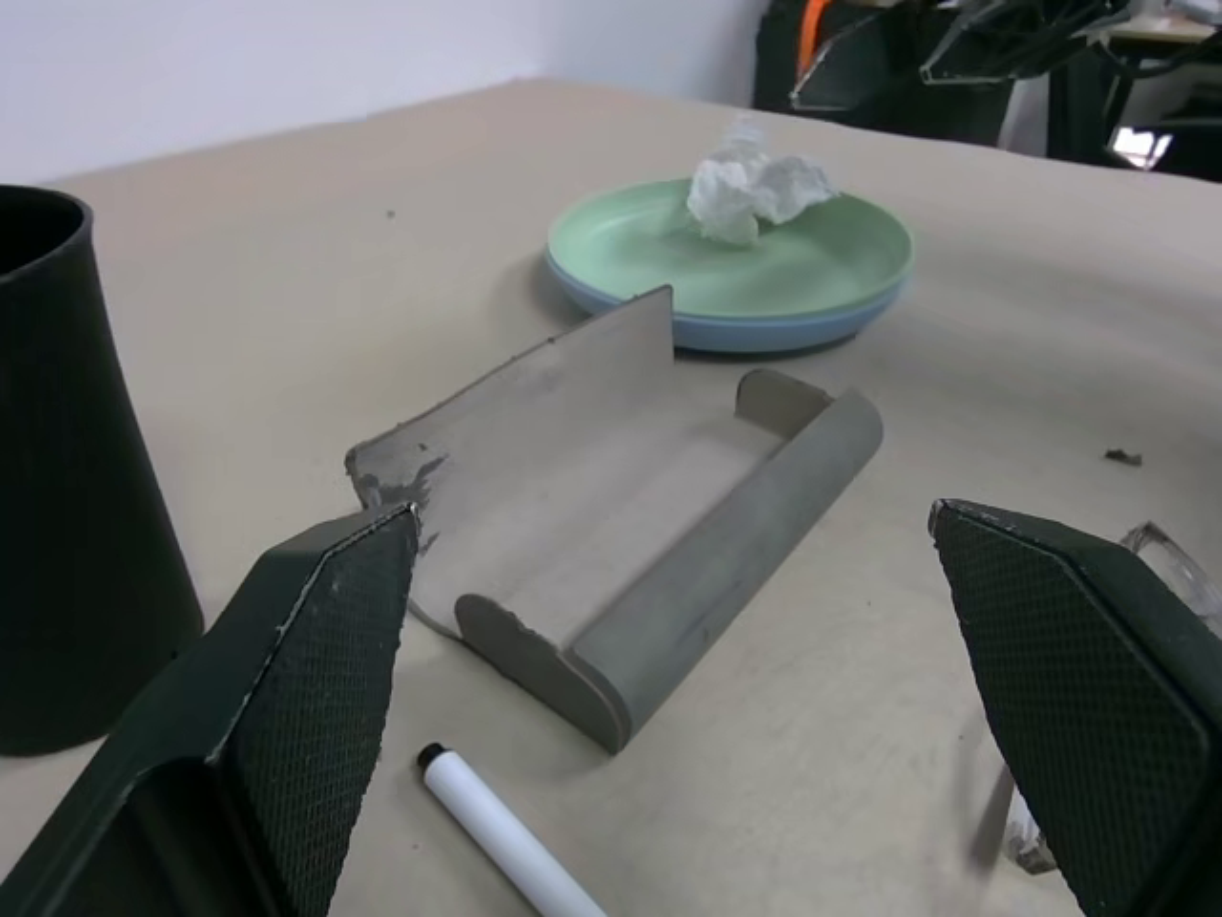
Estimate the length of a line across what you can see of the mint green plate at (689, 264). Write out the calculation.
True size ≈ 17.9 cm
Endpoints: (548, 251), (901, 284)
Size in the image = √((901 − 548)² + (284 − 251)²) = 355 px
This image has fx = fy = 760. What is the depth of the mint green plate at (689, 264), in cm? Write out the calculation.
Depth = focal length × true size ÷ size in the image = 760 × 17.9 ÷ 355 = 38.3 cm
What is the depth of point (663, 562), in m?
0.206
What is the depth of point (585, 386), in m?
0.284
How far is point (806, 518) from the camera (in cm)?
24.5
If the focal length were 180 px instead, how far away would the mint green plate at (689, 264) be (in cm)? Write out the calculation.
Depth = focal length × true size ÷ size in the image = 180 × 17.9 ÷ 355 = 9.1 cm
